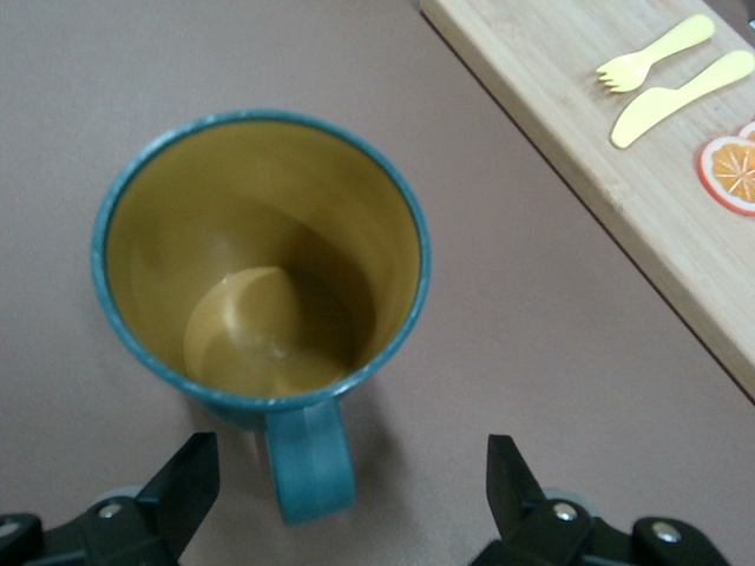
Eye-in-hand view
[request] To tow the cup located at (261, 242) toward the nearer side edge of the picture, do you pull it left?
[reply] yes
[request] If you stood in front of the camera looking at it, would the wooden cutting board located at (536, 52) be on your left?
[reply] yes
